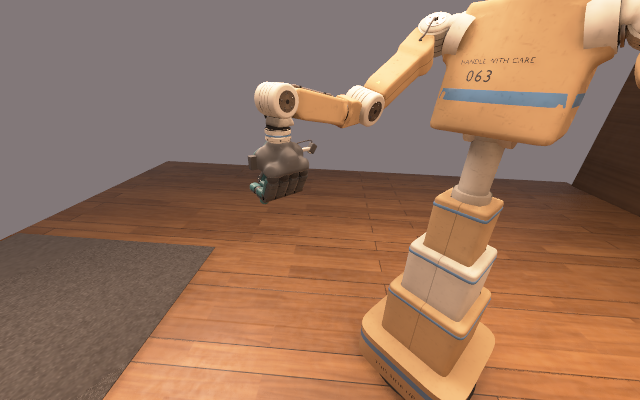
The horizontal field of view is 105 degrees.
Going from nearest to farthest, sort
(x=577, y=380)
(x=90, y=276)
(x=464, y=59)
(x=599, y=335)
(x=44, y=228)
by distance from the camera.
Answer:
(x=464, y=59), (x=577, y=380), (x=599, y=335), (x=90, y=276), (x=44, y=228)

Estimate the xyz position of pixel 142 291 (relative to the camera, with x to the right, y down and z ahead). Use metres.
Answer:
(-1.156, 0.596, 1.599)

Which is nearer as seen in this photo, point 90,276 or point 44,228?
point 90,276

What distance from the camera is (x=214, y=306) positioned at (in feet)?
5.010

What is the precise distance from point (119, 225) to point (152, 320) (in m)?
1.355

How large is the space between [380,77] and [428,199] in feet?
8.493

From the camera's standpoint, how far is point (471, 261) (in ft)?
2.870

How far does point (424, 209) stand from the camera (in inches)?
109.90

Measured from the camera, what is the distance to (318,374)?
119.4 cm

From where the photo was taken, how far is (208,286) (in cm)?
167.0

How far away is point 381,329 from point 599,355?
4.032ft

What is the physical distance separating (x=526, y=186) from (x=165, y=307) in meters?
4.499

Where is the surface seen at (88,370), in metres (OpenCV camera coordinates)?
(-1.100, 0.810, 1.166)

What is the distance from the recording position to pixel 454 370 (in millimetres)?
1041

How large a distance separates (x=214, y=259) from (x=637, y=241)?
387.1 centimetres

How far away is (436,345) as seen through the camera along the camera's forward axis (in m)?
0.989

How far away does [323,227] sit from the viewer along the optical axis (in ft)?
7.821

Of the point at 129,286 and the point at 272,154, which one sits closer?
the point at 272,154

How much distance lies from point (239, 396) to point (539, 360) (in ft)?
5.006

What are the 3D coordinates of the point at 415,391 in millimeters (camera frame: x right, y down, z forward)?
(401, 804, 1031)

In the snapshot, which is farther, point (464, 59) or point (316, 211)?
point (316, 211)

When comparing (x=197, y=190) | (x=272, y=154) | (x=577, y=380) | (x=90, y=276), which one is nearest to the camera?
(x=272, y=154)

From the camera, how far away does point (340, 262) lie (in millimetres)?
1933
